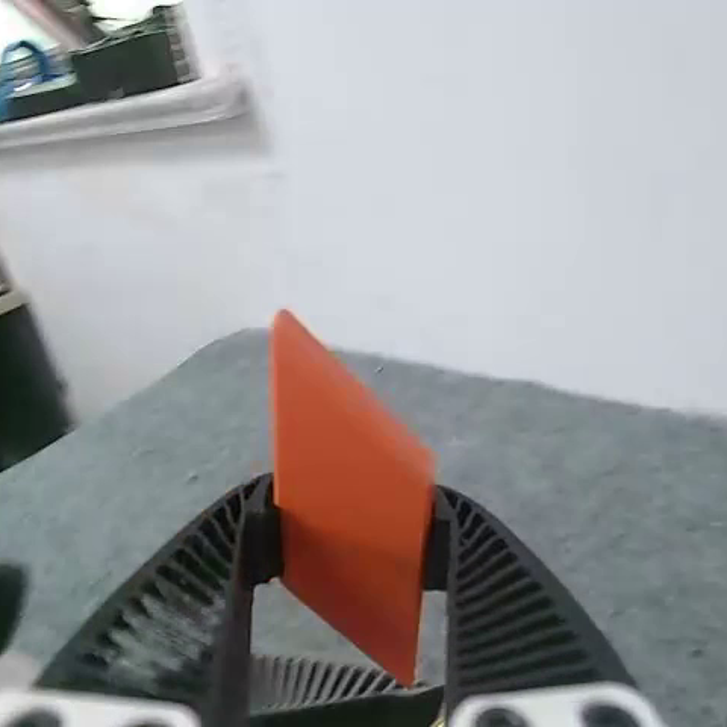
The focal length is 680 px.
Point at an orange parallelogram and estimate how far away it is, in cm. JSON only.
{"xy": [352, 473], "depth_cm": 11.6}
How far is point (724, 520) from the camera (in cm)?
38.5
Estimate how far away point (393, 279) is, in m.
0.584
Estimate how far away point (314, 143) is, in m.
0.558
